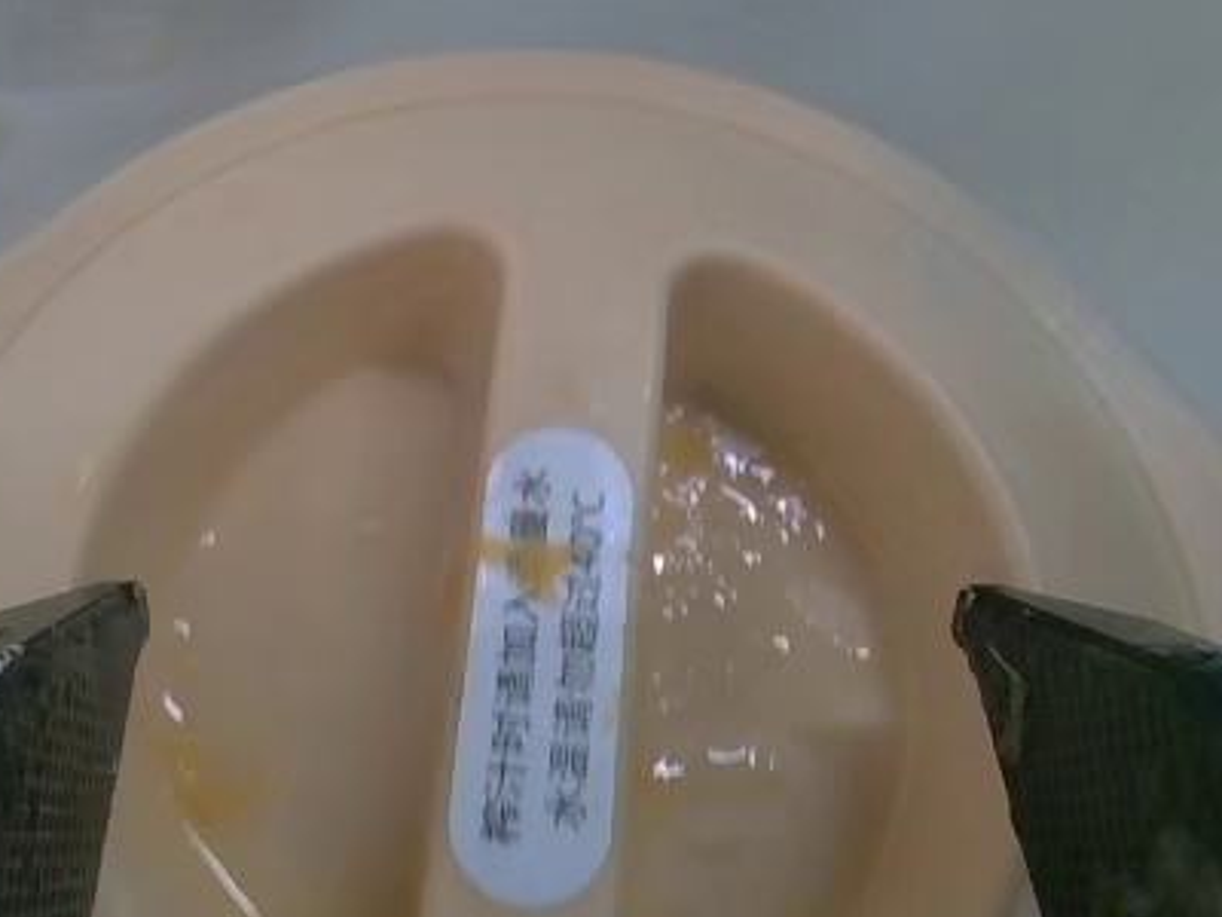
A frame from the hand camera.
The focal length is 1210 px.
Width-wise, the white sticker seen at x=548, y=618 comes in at 0.5 inches.
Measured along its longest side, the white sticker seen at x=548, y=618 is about 1.5 inches.
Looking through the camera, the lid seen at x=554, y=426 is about 3.9 inches away.
